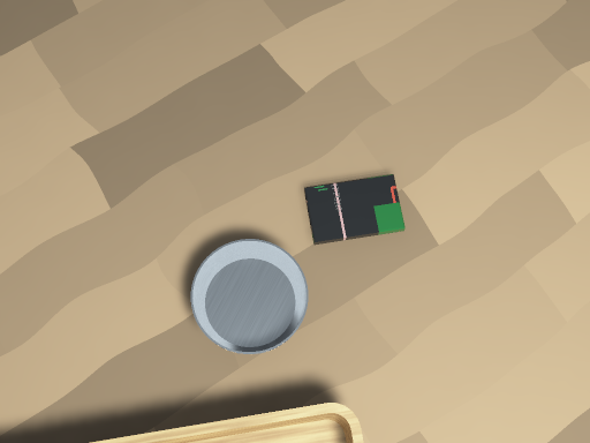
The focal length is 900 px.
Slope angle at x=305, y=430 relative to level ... 0°
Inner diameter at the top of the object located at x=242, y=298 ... 6.5 centimetres
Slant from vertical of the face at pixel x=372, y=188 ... 90°
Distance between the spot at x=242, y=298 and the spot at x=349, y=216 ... 8.3 centimetres
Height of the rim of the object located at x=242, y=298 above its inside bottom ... 1.9 centimetres
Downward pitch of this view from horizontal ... 73°
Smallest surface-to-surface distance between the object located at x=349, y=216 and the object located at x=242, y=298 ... 2.3 centimetres
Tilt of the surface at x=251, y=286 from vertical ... 90°
